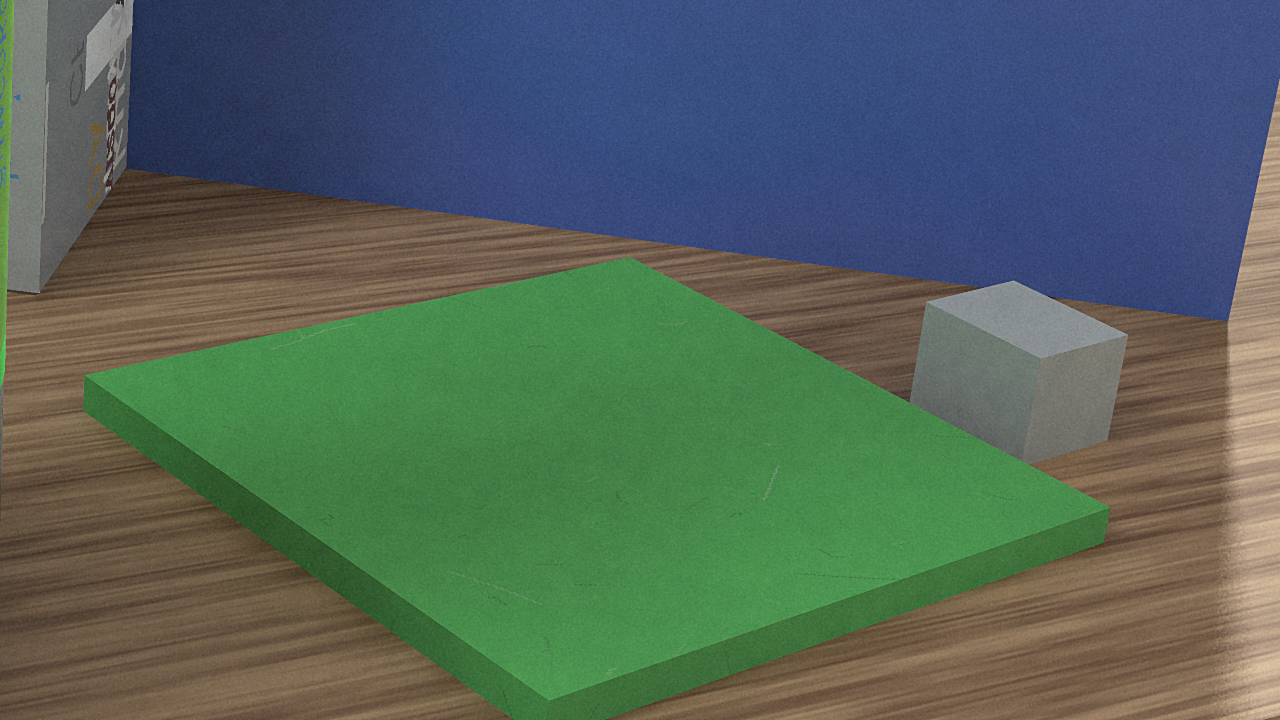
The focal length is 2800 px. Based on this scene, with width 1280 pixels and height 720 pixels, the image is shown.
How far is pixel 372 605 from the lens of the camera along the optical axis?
357mm

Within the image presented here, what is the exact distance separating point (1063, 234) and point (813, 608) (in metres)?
0.144

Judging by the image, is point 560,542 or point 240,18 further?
point 240,18

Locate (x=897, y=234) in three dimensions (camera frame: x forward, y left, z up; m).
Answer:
(0.487, -0.045, 0.022)

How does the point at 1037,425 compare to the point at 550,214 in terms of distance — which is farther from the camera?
the point at 550,214

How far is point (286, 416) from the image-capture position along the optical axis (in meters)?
0.397

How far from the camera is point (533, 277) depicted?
471 mm

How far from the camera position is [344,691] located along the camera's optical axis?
0.341 meters

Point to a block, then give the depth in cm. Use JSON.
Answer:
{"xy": [1018, 370], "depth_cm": 42.0}

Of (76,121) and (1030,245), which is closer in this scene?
(76,121)

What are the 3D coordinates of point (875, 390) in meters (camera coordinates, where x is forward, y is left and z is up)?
(0.429, -0.036, -0.005)

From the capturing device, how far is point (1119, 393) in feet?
1.488

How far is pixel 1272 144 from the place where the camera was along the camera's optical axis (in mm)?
586

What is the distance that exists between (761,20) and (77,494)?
15.5 centimetres

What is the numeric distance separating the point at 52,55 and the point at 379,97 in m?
0.074

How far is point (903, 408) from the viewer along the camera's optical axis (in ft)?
1.391

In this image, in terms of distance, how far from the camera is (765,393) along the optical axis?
1.389 ft

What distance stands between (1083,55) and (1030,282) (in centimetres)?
4.2
